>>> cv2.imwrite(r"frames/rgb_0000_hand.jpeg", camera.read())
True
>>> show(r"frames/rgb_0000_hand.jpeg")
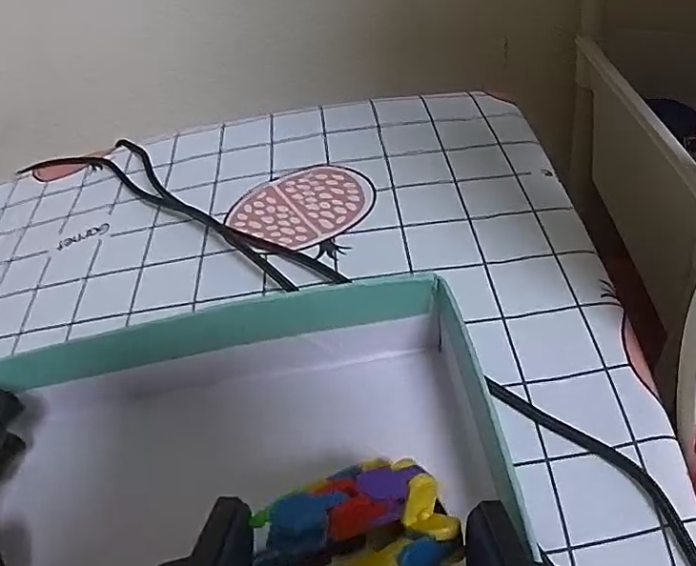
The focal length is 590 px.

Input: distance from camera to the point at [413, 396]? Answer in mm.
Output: 176 mm.
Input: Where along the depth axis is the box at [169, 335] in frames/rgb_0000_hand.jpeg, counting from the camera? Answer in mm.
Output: 179 mm.
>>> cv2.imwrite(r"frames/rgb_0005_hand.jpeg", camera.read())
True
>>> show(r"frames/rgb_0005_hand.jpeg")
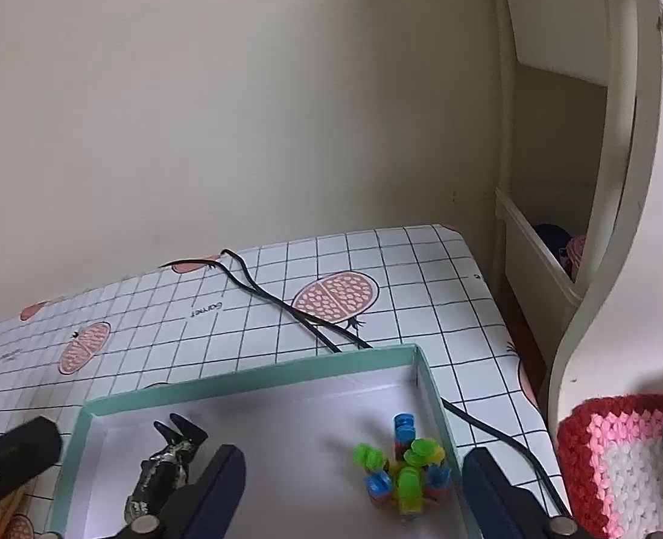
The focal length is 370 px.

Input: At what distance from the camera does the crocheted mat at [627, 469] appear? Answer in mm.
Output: 137 mm.
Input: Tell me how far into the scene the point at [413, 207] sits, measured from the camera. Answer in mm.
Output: 433 mm.
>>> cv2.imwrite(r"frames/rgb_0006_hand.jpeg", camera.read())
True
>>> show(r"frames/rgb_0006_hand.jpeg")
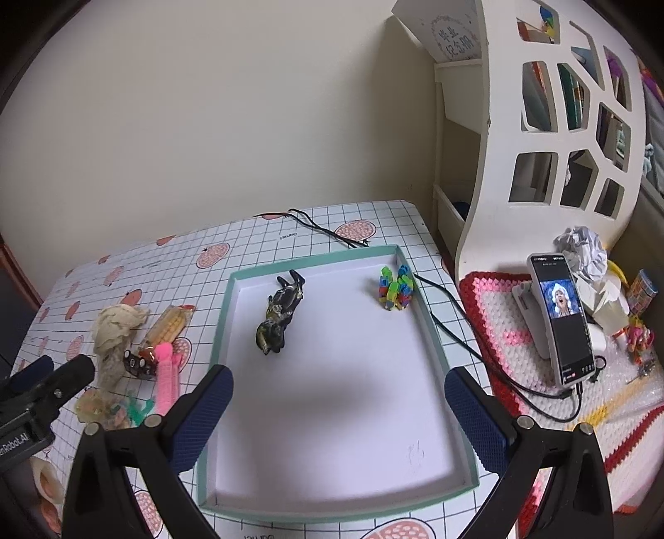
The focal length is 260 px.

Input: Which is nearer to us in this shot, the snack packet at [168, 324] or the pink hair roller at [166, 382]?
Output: The pink hair roller.
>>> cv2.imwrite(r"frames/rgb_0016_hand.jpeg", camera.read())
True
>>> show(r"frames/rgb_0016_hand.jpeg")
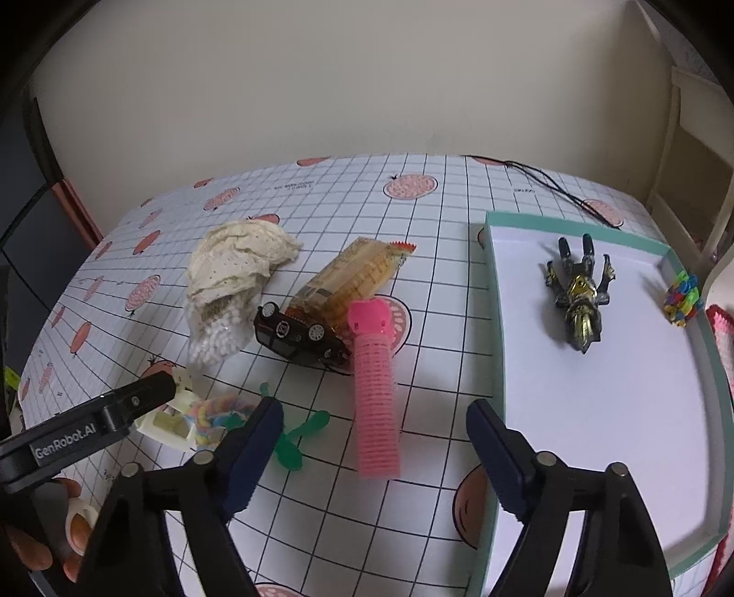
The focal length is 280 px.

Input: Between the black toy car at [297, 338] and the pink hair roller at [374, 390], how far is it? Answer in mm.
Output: 57 mm.
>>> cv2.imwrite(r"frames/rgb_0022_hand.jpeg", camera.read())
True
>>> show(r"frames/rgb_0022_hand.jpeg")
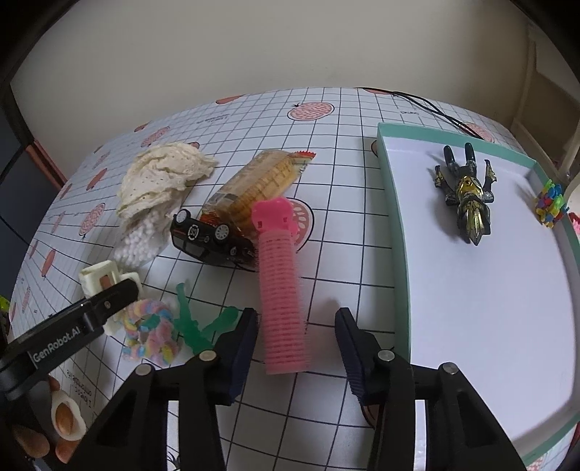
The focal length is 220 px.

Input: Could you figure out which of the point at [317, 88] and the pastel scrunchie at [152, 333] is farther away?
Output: The point at [317, 88].
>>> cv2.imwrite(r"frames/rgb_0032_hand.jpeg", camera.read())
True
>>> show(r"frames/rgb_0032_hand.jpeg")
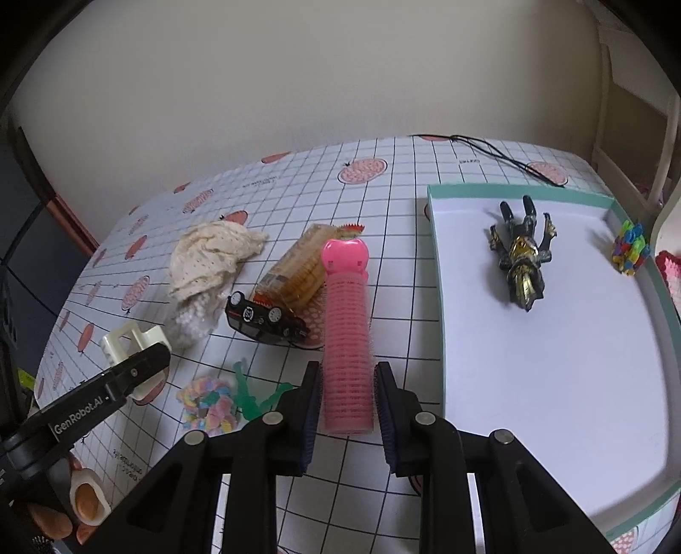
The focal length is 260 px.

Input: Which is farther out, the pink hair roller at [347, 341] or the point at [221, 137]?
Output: The point at [221, 137].
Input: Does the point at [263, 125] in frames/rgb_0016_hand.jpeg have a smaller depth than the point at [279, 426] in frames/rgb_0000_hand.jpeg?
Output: No.
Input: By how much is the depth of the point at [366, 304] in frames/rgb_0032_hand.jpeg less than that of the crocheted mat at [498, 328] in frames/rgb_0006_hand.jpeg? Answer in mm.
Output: 127 mm.
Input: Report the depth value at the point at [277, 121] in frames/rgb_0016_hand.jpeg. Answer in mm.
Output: 426 mm.
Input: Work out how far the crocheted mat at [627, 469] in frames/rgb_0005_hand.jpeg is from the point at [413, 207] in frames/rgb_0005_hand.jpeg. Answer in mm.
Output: 353 mm.
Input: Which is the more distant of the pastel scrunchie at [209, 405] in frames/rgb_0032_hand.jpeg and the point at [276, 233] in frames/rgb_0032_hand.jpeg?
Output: The point at [276, 233] in frames/rgb_0032_hand.jpeg.
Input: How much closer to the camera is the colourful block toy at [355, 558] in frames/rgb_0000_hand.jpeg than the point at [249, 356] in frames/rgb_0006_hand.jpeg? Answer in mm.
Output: 155 mm.
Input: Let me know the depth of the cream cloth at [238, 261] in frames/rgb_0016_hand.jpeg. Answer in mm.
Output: 180 mm.
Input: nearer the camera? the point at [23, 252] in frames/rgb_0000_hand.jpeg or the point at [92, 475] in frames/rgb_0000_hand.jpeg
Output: The point at [92, 475] in frames/rgb_0000_hand.jpeg.
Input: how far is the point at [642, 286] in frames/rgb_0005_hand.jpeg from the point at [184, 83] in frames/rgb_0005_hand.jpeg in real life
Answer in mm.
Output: 426 mm.
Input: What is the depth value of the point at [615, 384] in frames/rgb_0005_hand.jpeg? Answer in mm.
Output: 163 mm.
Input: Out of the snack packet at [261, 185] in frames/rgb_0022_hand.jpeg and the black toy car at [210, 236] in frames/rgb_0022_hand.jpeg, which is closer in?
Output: The black toy car.
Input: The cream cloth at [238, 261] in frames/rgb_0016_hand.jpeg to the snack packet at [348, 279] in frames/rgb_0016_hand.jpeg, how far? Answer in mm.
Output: 80 mm.
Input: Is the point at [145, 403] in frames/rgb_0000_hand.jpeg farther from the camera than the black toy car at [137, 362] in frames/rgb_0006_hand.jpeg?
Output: No.
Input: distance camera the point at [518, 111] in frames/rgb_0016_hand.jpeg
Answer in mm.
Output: 310 mm.
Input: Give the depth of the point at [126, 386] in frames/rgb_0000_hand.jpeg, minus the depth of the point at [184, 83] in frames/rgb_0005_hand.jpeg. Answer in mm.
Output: -163 mm.
